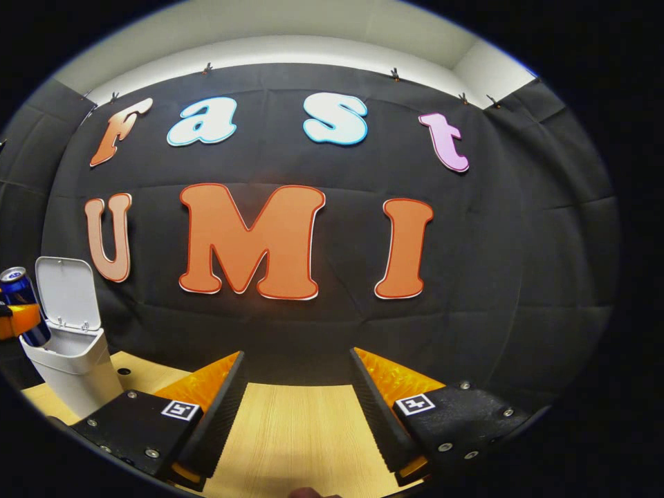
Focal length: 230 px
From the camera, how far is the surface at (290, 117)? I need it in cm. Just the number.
50.5
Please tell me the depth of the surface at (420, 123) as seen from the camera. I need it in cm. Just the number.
56.8
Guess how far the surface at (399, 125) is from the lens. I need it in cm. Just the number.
55.4
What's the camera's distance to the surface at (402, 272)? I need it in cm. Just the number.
55.6
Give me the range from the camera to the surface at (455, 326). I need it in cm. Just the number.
61.0
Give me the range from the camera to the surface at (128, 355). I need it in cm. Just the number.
48.5
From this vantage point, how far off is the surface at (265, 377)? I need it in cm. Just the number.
56.7
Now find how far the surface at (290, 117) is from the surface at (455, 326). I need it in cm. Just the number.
86.6
